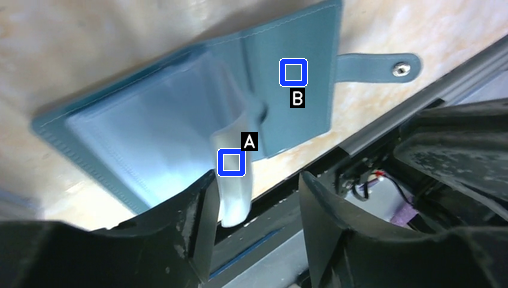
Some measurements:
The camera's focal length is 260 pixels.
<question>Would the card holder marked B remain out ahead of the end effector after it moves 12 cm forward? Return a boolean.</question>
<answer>false</answer>
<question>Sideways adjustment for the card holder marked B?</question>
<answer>right: 2.1 cm</answer>
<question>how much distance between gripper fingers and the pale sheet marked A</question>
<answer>3.8 cm</answer>
